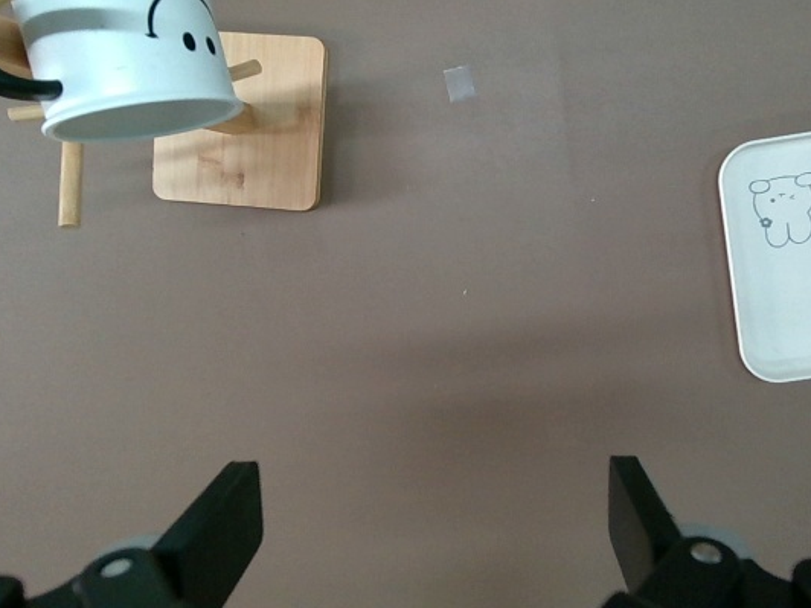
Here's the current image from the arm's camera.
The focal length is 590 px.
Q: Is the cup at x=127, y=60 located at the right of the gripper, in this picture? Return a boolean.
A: false
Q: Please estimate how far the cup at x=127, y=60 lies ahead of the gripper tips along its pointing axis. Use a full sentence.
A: Counting only the direction the gripper points, the cup at x=127, y=60 is ahead of the jaw tips by 0.118 m.
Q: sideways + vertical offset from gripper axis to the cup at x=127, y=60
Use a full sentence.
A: The alignment correction needed for the cup at x=127, y=60 in gripper coordinates is 0.150 m left and 0.139 m up.
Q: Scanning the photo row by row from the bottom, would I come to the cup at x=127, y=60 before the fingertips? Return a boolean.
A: False.
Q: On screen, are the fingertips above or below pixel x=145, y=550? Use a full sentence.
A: The fingertips appear above pixel x=145, y=550 in the 2D image.
